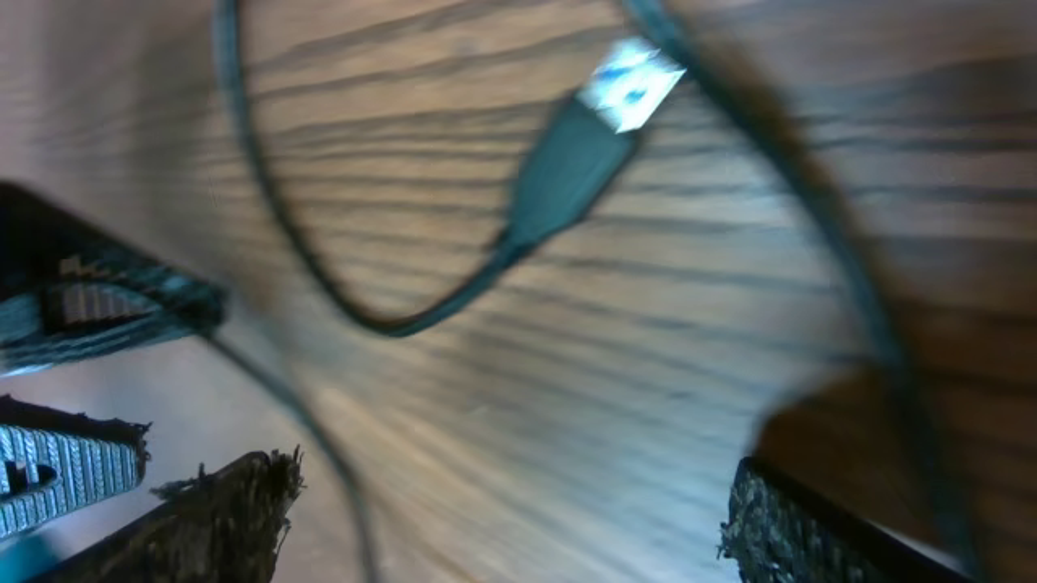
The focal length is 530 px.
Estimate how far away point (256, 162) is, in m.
0.17
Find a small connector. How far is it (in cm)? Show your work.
Location: (635, 78)
Endpoints: (602, 63), (657, 106)
Size in pixels = sqrt((657 - 602)^2 + (106 - 63)^2) = 70 px
Real size ≈ 1.3 cm
Depth = focal length * real size / size in pixels = 530 * 1.3 / 70 = 9.8 cm
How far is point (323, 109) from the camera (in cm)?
14.3
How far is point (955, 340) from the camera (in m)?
0.08
